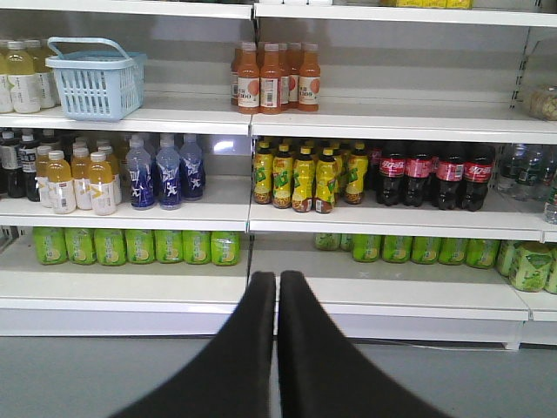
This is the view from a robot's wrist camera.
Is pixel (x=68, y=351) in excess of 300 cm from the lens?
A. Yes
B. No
B.
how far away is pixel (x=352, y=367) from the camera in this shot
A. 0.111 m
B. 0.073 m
B.
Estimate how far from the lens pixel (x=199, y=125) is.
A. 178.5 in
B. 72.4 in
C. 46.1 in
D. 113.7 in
C.
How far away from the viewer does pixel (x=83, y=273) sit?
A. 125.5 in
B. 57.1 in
B.
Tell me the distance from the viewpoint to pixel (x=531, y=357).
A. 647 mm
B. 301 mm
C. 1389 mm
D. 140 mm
C.
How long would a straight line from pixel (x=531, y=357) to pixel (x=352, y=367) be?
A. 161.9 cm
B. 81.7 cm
A.
